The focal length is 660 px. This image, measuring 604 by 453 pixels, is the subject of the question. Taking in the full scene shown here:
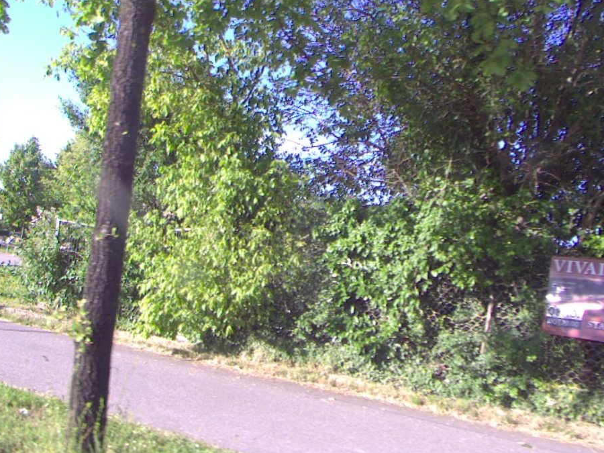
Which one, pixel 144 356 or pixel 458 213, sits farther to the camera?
pixel 144 356

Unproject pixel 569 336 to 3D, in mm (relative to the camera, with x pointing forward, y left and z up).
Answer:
(7274, -2888, -1160)

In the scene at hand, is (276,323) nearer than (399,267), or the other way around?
(399,267)

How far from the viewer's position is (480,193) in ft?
28.7

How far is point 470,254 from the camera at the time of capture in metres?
7.73

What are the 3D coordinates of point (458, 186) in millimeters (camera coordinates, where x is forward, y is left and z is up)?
(8748, -2005, 476)

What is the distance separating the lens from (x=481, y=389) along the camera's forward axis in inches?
286

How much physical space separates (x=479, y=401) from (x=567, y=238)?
2109mm

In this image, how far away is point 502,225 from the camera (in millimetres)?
8121

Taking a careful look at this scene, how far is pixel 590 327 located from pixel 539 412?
1.03m

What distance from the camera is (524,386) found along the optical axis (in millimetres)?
7392

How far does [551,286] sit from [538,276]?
0.19 m

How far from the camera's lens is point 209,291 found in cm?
822

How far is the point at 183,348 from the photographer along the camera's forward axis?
364 inches

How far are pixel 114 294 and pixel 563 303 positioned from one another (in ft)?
17.9

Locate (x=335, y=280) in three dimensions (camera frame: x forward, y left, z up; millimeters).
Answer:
(9086, -460, -720)

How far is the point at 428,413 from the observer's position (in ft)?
23.3

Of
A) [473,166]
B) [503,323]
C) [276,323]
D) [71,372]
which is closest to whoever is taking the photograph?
[71,372]

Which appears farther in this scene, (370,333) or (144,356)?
(144,356)

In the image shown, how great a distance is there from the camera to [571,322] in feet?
24.0

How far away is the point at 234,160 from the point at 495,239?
318 centimetres

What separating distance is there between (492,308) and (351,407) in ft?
7.09

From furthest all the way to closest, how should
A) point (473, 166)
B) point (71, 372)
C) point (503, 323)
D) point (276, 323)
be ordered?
point (276, 323)
point (473, 166)
point (503, 323)
point (71, 372)
